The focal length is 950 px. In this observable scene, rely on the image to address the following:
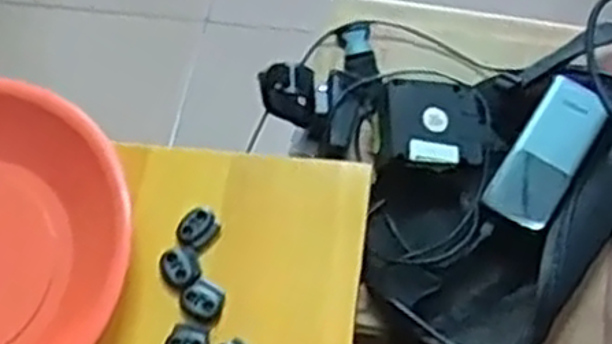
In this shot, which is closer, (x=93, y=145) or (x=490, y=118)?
(x=93, y=145)

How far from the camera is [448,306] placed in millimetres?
754

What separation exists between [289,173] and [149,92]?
832 millimetres

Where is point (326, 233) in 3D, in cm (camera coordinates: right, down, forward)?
(1.1, 3.1, 48.9)

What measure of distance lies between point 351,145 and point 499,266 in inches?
6.24

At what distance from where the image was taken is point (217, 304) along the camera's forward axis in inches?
18.61

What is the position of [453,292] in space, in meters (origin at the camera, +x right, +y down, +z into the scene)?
(0.116, 0.094, 0.753)

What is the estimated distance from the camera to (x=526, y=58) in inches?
33.89

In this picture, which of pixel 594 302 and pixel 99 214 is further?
pixel 594 302

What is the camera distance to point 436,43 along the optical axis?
87.4cm

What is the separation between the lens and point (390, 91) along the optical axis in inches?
30.14

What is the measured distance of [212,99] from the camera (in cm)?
128.8

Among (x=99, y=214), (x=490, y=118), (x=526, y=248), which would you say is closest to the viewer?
(x=99, y=214)

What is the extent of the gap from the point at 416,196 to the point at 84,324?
0.366 meters

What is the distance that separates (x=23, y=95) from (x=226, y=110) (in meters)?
0.794

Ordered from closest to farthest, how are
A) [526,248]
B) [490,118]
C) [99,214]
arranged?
1. [99,214]
2. [526,248]
3. [490,118]

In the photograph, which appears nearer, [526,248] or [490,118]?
[526,248]

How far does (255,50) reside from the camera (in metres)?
1.224

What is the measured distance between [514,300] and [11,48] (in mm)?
833

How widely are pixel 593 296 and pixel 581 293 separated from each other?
0.013 metres

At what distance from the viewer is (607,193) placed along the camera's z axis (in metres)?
0.740

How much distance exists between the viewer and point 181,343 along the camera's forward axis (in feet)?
1.511

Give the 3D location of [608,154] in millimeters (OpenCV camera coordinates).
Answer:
(237, -14, 742)
